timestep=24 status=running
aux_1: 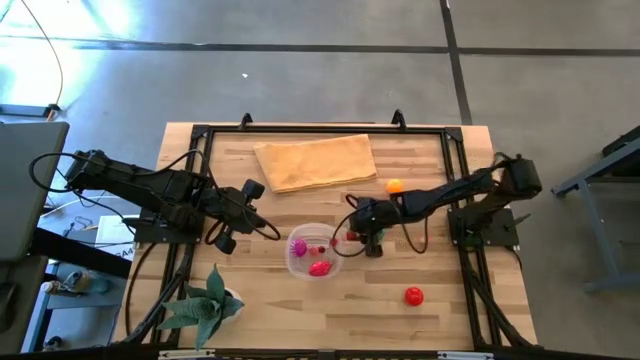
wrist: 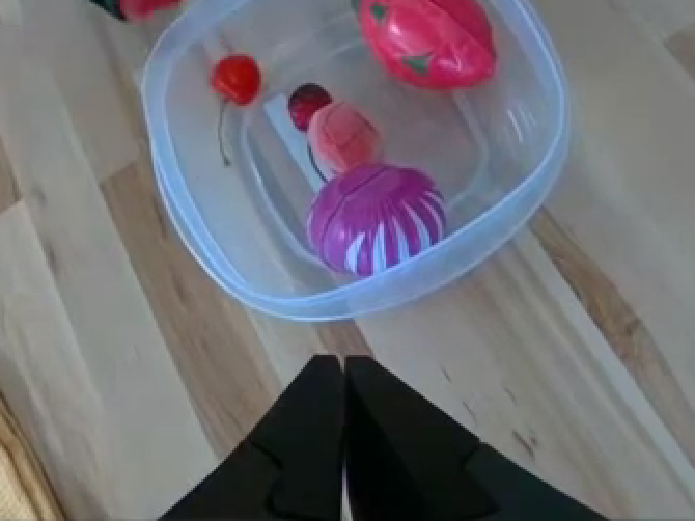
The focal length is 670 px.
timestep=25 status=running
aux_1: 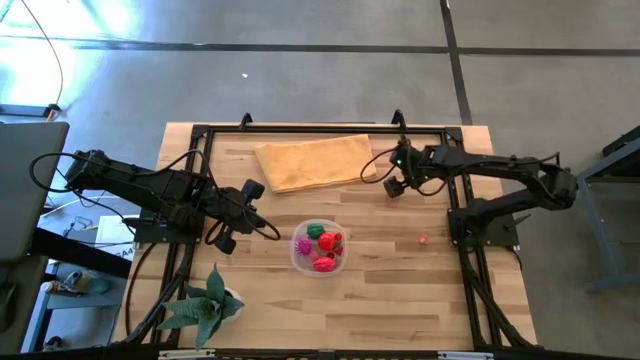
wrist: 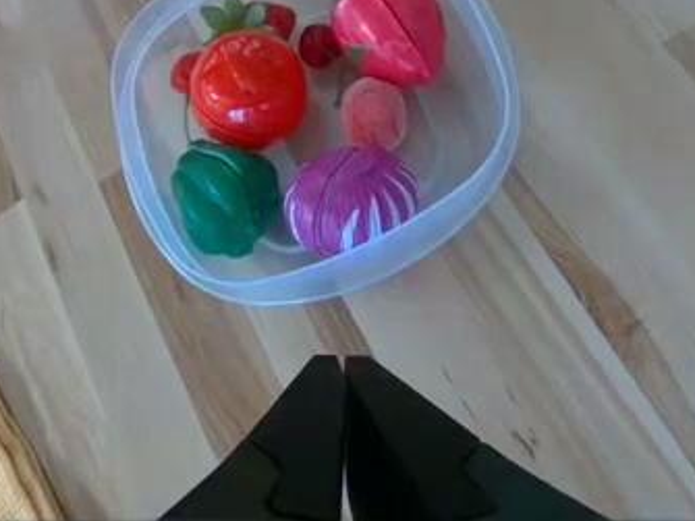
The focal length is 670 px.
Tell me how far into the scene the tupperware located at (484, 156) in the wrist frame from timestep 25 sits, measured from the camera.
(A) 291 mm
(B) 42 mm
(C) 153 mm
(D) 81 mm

(A)

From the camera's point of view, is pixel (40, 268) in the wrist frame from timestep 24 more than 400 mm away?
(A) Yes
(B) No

(B)

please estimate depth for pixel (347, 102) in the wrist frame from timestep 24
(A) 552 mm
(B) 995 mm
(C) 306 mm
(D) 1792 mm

(C)

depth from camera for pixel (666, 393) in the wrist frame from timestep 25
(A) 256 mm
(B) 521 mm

(A)

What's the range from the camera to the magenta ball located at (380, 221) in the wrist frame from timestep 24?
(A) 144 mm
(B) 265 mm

(B)

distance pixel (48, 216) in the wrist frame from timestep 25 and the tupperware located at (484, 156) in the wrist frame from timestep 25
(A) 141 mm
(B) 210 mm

(B)

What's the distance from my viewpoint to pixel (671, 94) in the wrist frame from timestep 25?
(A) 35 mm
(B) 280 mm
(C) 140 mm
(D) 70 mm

(B)

